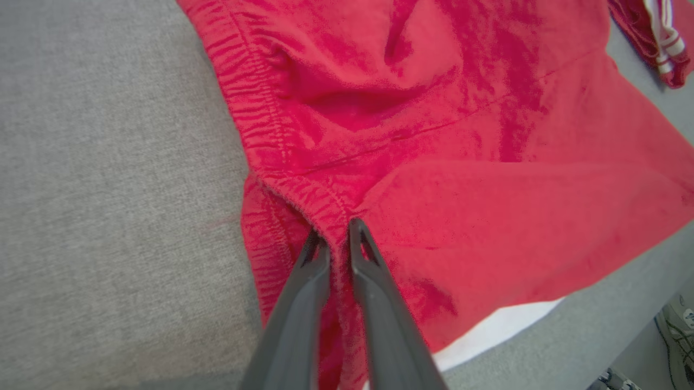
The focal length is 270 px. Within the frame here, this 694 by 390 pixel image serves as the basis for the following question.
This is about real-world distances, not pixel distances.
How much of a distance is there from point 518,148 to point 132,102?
20.0cm

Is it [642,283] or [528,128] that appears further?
[642,283]

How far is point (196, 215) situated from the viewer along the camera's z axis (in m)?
0.113

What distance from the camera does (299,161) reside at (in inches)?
4.49

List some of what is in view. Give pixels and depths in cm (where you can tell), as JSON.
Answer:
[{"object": "shoe", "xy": [675, 324]}, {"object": "elastic waistband", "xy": [304, 197], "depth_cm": 10.3}]

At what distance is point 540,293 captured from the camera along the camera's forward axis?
0.459 ft

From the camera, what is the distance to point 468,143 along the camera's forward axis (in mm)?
148

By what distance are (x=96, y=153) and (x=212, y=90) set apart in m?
0.057

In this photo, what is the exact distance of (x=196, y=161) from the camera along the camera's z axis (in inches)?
4.65

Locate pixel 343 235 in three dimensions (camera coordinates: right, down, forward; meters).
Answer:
(-0.001, 0.011, 0.100)

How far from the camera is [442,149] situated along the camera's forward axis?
144 millimetres

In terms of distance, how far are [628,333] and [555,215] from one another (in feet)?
0.440

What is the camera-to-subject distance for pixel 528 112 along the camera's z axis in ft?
0.492

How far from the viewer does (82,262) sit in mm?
99

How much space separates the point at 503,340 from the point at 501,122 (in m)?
0.124

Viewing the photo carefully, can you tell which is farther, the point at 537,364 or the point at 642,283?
the point at 642,283

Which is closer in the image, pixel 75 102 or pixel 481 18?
pixel 75 102

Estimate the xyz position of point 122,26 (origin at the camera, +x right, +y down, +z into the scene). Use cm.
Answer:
(-11.3, -9.1, 12.6)
